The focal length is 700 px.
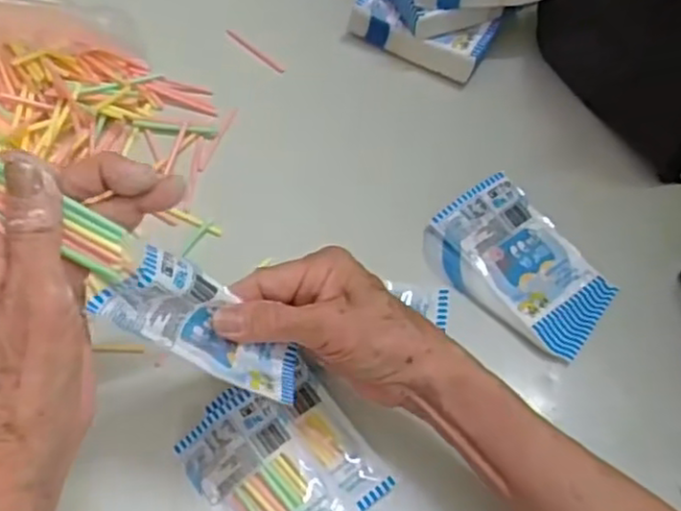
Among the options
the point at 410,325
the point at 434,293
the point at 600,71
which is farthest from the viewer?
the point at 600,71

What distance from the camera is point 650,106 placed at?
487 millimetres

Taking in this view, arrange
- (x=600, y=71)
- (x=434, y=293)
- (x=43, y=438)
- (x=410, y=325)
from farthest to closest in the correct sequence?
(x=600, y=71)
(x=434, y=293)
(x=410, y=325)
(x=43, y=438)

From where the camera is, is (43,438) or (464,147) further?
(464,147)

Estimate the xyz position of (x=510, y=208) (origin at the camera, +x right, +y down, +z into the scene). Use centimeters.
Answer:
(11.7, -3.2, 47.9)

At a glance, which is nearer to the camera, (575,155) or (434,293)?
(434,293)

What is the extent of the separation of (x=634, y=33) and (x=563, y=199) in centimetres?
12.4

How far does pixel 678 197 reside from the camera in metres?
0.500

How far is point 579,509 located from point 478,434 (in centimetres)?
5.6

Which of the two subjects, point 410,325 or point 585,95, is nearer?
point 410,325

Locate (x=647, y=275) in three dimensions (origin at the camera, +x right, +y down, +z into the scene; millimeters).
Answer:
(210, 13, 479)

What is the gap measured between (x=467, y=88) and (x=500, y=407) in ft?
0.936

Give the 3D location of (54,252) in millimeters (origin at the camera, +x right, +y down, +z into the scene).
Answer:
(-115, -1, 282)

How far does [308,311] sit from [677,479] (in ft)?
0.821

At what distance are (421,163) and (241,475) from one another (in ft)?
0.962

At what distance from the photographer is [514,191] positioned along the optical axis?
1.592ft

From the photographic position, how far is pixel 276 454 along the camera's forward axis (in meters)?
0.398

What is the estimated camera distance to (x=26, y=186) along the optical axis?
0.278 meters

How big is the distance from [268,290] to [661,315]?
0.269m

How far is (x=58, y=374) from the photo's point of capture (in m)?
0.275

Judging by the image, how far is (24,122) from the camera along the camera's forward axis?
48.8 cm

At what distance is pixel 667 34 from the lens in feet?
1.481

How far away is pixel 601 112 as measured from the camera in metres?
0.520
